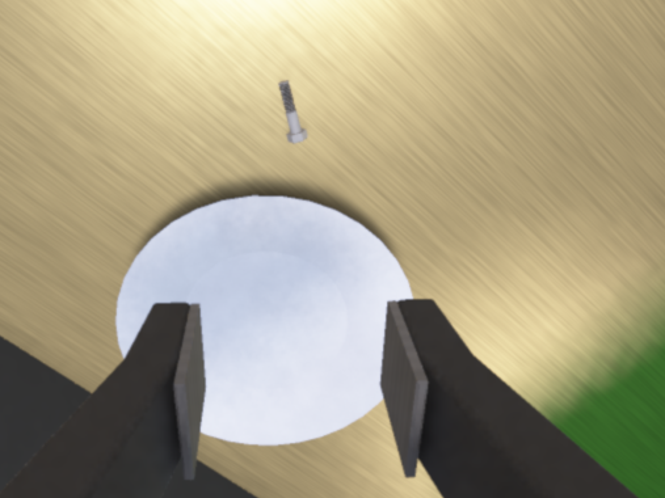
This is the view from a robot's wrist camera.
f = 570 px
the plate at (273, 313) depth (cm) ... 35.1
the bolt at (291, 114) range from camera (cm) ... 29.3
the spot at pixel (20, 195) depth from viewpoint (cm) ... 30.4
